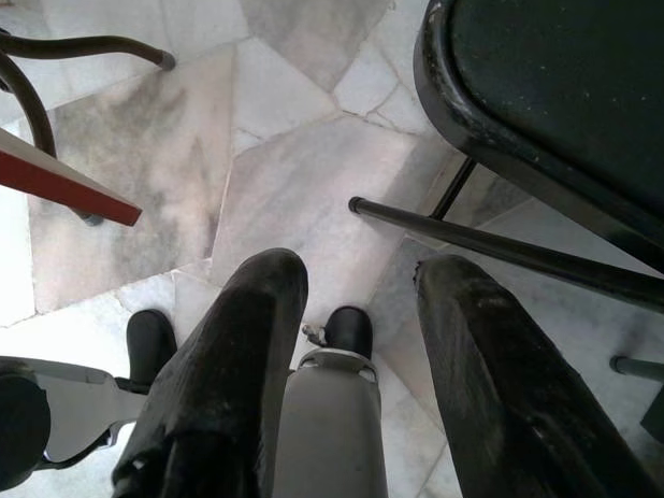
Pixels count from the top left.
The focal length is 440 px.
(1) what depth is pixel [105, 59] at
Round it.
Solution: approx. 70 cm
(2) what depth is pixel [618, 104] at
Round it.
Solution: approx. 22 cm
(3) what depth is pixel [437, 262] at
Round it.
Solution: approx. 12 cm
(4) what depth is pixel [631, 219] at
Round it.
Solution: approx. 23 cm
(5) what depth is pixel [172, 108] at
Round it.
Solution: approx. 69 cm
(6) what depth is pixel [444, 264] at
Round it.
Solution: approx. 11 cm
